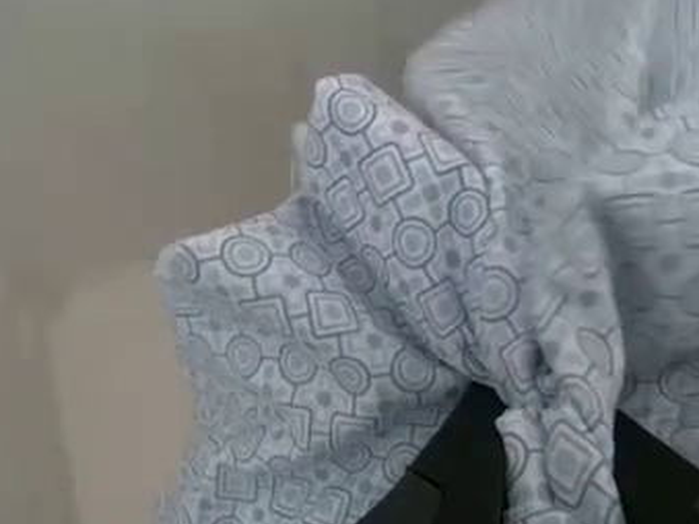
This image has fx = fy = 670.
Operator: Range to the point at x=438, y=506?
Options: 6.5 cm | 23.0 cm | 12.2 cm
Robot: 6.5 cm
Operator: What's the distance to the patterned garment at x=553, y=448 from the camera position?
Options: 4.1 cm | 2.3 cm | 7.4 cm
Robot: 7.4 cm
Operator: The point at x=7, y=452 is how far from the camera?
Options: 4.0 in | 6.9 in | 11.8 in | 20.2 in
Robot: 11.8 in
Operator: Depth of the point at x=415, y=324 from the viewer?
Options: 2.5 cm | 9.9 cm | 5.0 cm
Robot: 9.9 cm
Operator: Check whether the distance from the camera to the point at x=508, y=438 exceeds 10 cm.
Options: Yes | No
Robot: No
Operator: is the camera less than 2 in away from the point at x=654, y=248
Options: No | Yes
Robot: No
